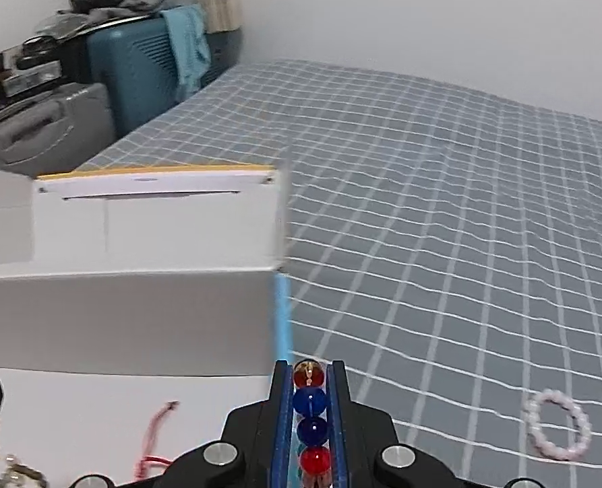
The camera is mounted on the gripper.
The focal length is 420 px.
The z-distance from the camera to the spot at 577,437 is 277 mm.
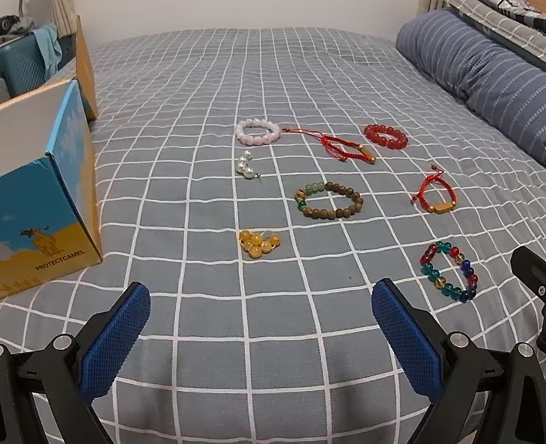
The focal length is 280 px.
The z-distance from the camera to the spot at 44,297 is 172 mm.
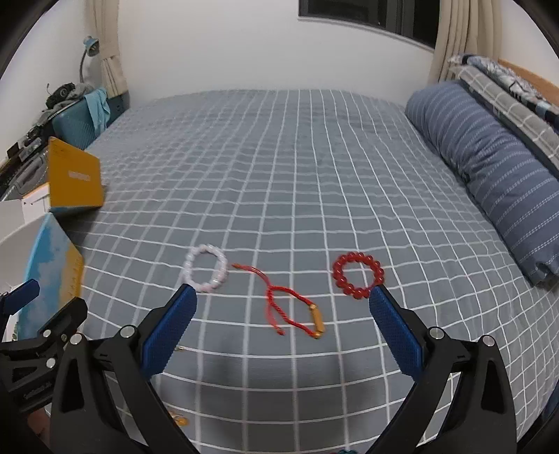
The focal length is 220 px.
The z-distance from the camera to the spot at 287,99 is 791 mm.
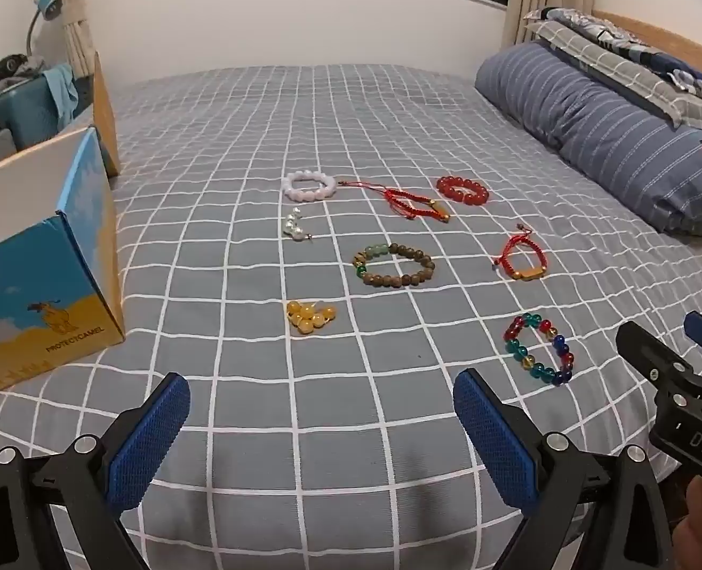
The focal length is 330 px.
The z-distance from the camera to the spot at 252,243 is 289 mm.
